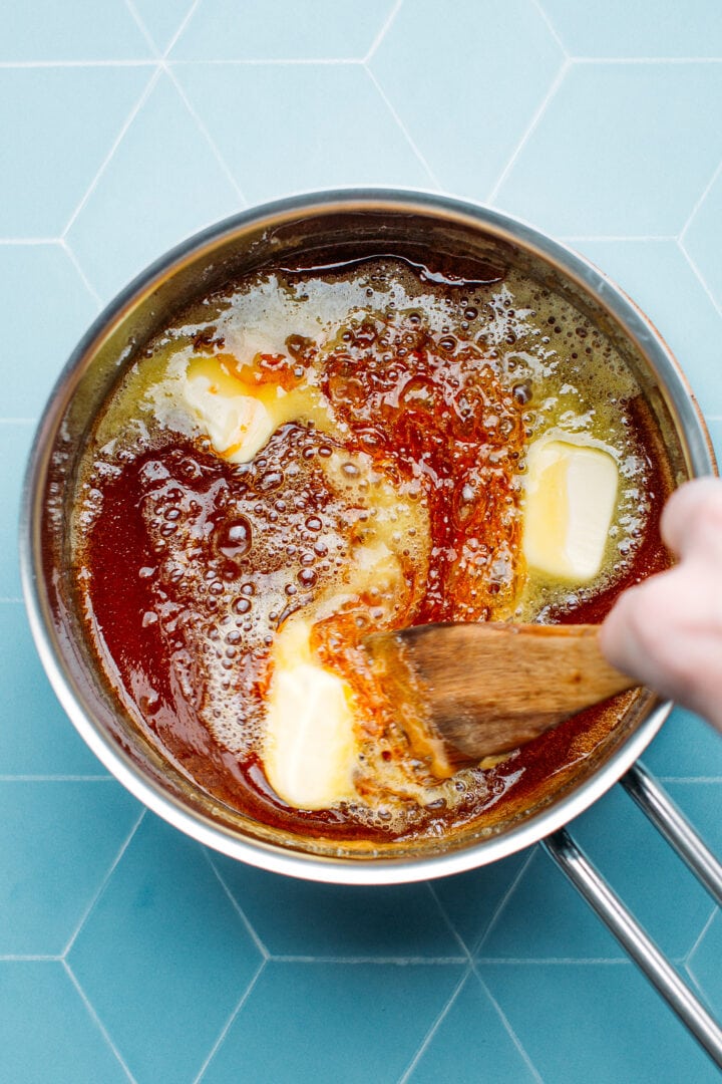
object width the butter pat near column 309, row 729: 27 millimetres
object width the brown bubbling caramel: 184 millimetres
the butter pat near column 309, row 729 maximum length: 56 millimetres
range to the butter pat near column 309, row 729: 419 millimetres
